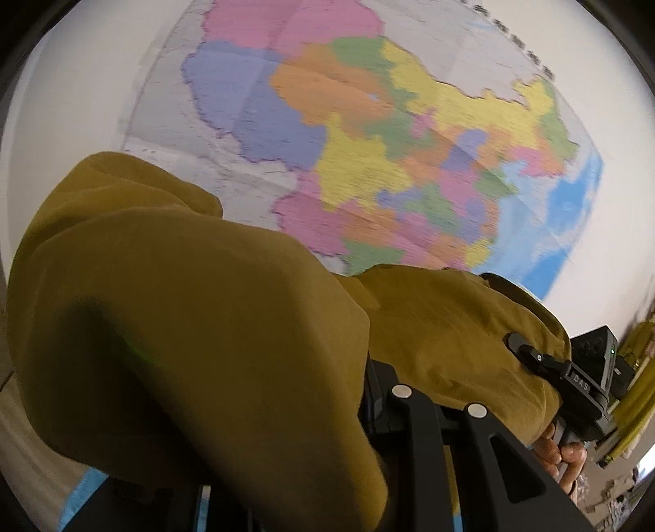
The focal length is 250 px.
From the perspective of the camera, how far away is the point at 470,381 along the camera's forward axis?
135mm

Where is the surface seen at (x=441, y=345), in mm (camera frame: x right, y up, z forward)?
(76, -41, 152)

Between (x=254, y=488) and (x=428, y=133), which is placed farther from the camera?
(x=428, y=133)

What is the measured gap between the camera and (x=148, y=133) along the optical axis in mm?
275

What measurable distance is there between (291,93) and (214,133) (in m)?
0.120

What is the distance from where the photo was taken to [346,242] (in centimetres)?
36.1

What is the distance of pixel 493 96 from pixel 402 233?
0.956 ft

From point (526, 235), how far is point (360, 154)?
34.3cm

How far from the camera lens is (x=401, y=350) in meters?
0.142

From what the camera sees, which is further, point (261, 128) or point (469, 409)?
point (261, 128)

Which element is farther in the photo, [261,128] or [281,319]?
[261,128]

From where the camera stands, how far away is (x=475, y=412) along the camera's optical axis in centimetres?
6.8

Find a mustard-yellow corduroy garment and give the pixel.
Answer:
[196,327]

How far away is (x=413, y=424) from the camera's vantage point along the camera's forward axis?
63 mm

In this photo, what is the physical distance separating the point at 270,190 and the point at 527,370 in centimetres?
35.4

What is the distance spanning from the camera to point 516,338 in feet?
0.511

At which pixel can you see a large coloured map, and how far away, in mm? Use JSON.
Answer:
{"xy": [389, 143], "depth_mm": 300}

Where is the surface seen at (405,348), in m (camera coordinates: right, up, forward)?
(0.048, -0.040, 0.144)

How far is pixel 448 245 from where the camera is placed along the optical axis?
0.363m
